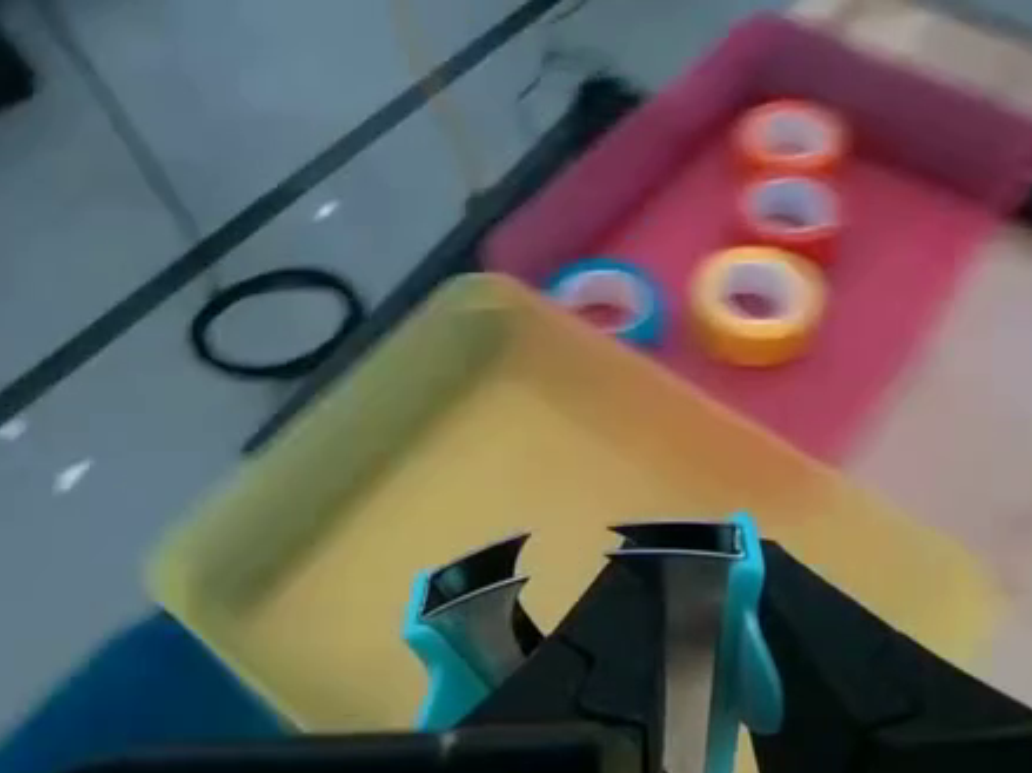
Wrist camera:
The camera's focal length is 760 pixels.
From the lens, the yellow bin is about 37.9 centimeters away.
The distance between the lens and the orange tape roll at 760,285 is 39.5 centimeters.
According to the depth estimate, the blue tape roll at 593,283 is 40.5 centimeters from the camera.
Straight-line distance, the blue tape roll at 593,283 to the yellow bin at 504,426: 9.2 centimeters.
